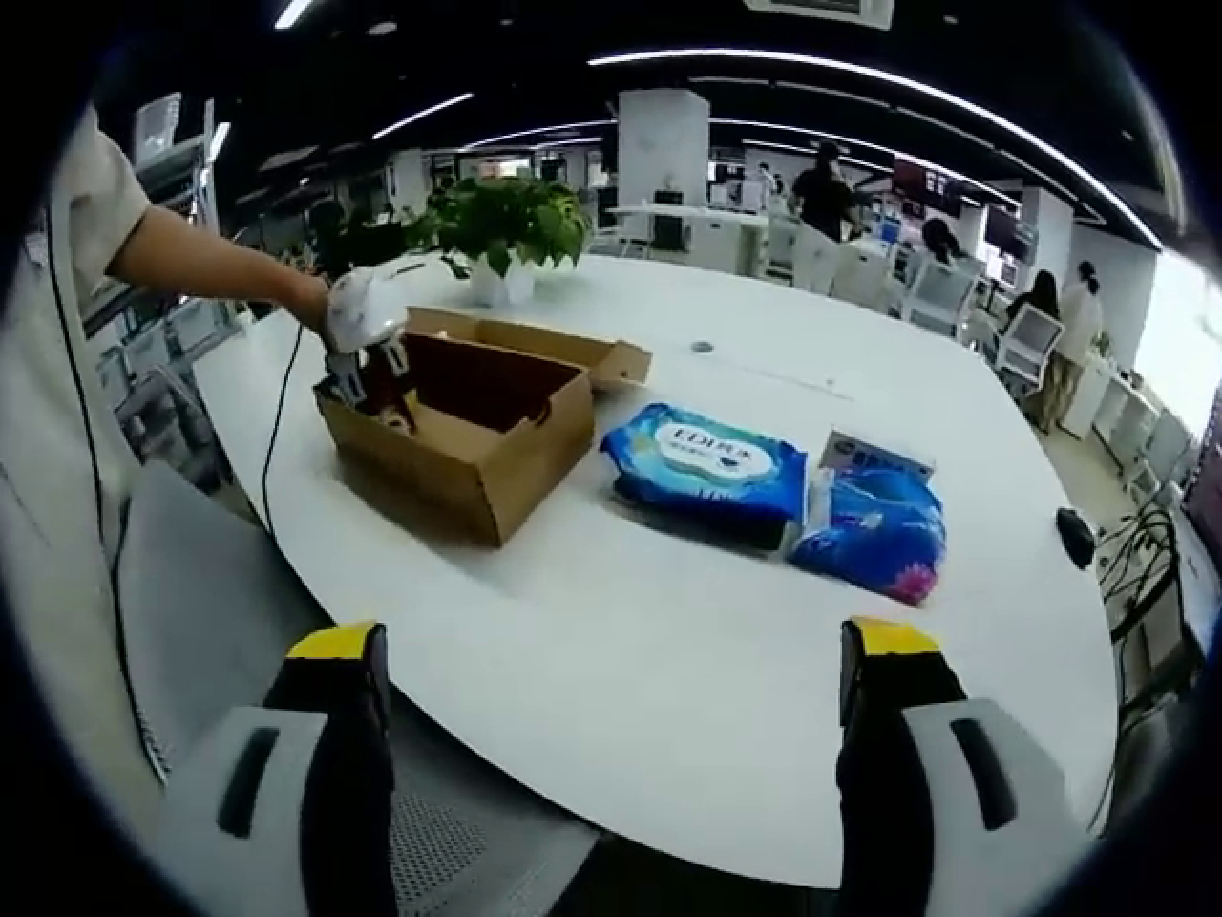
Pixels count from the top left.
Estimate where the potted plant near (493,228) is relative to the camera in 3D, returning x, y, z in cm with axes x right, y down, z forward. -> (-22.5, -42.4, 65.5)
